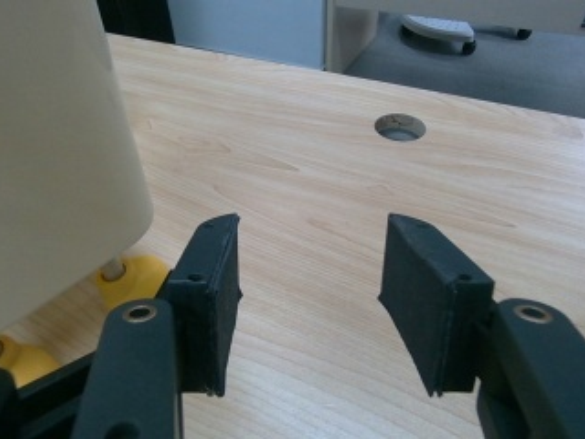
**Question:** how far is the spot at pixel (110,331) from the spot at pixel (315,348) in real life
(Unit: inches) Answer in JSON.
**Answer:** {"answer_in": 7.4}

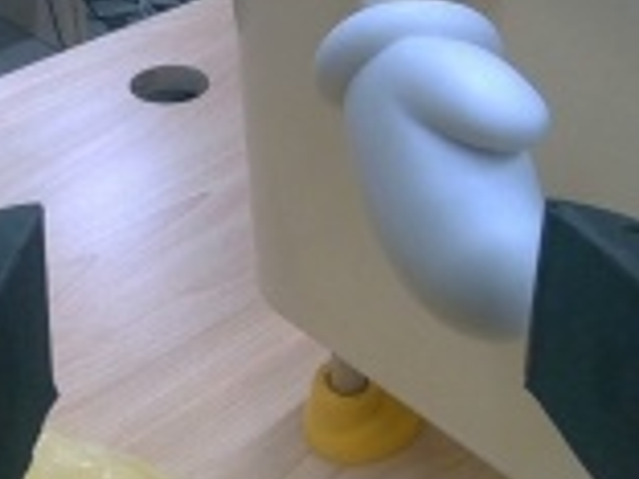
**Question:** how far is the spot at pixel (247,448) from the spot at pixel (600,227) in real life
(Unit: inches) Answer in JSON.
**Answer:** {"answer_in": 10.0}

